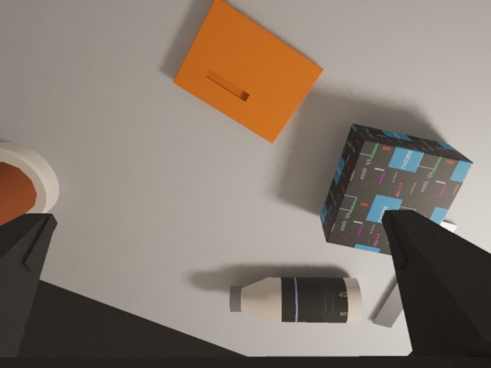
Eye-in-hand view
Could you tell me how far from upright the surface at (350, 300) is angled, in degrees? 48
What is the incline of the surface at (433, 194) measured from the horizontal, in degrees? 0
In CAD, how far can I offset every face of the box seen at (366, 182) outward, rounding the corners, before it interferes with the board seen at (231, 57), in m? 0.06
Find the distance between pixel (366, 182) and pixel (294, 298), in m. 0.16
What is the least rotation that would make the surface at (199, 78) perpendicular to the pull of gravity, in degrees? 0
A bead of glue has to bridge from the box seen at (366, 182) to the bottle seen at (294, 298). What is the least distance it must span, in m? 0.06
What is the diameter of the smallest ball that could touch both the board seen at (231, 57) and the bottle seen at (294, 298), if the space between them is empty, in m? 0.16
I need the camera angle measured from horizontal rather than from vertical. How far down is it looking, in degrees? 64
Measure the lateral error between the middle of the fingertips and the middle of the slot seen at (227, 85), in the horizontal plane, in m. 0.02
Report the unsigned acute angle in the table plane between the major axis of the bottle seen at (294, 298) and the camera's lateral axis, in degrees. 2
